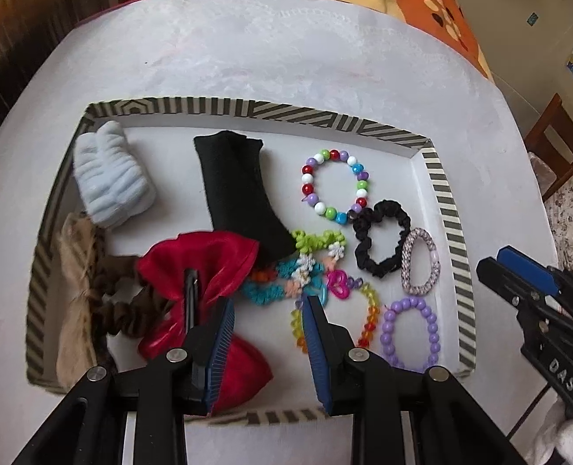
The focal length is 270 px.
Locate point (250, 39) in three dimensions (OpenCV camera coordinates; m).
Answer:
(-0.038, -0.223, 0.253)

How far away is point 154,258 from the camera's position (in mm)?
143

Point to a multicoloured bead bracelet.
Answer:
(335, 185)

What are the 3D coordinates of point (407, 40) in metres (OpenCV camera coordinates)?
(0.178, -0.272, 0.284)

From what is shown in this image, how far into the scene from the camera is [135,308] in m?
0.14

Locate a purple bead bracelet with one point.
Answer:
(412, 331)

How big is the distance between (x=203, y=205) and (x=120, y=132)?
9.1cm

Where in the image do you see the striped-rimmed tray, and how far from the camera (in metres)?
[440,203], 0.229 metres

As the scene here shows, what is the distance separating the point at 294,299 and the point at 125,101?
8.27 inches

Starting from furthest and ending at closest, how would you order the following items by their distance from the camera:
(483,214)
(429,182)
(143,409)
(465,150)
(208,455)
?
(465,150) → (483,214) → (429,182) → (208,455) → (143,409)

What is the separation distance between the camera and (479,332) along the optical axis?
219mm

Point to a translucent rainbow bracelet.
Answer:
(370, 318)

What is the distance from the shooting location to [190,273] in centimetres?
14.4

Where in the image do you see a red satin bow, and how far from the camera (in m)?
(204,274), 0.148 m

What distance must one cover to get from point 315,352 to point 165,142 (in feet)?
0.67

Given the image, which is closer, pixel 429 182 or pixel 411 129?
pixel 429 182

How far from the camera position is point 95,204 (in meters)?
0.15

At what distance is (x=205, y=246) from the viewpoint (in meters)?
0.15

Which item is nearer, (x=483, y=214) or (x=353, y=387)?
(x=353, y=387)

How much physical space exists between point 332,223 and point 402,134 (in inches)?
4.66

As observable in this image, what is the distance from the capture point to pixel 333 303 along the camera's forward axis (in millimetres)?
193

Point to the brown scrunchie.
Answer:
[124,304]

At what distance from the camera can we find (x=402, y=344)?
0.633ft
